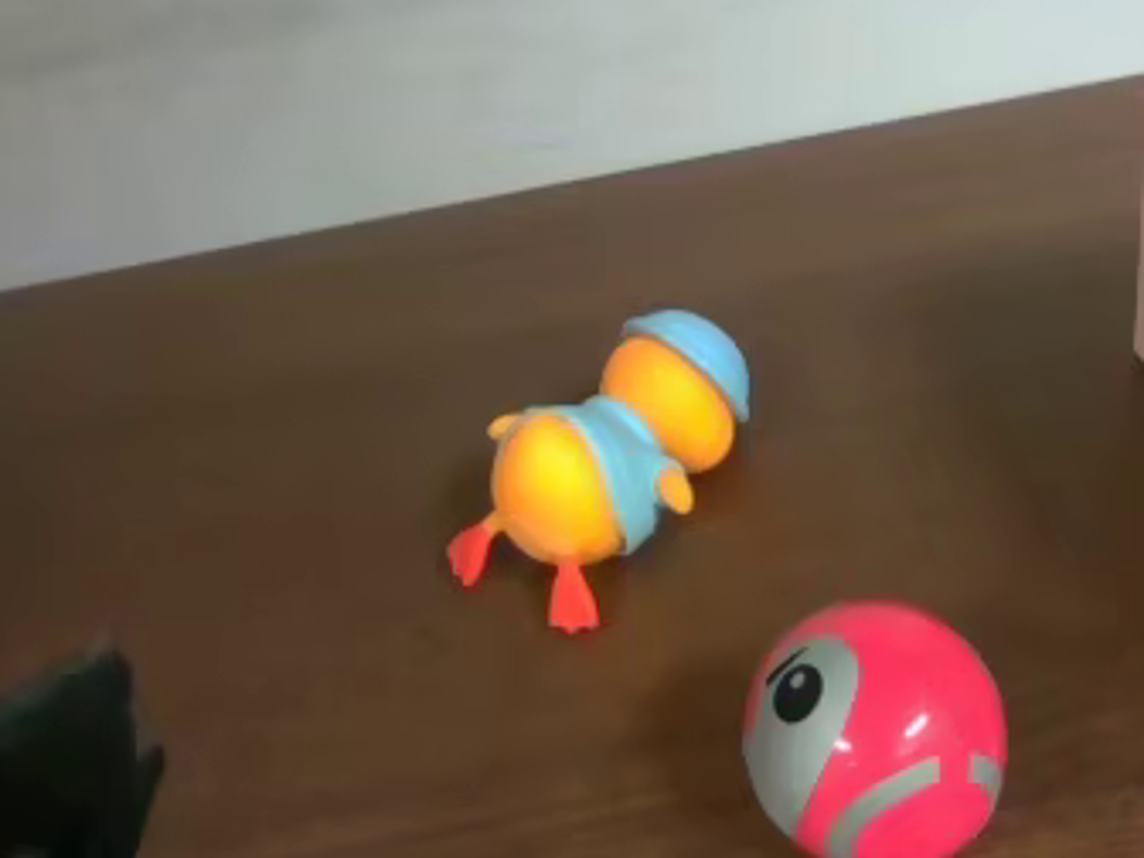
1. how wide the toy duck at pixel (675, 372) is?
around 2.1 in
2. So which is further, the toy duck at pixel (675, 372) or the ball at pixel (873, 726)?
the toy duck
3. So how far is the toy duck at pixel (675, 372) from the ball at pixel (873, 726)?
around 6.5 in
